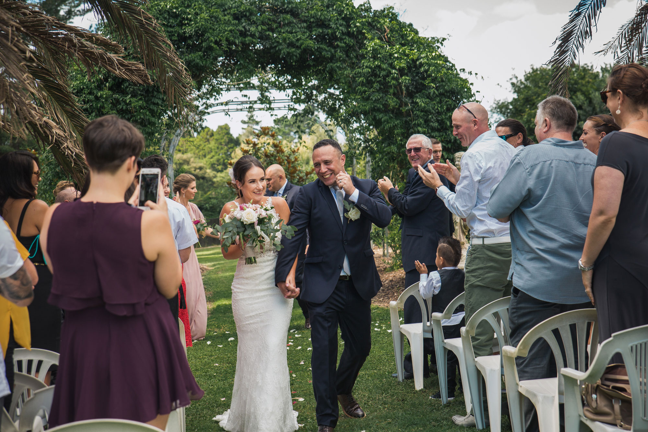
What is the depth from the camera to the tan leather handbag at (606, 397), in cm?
246.7
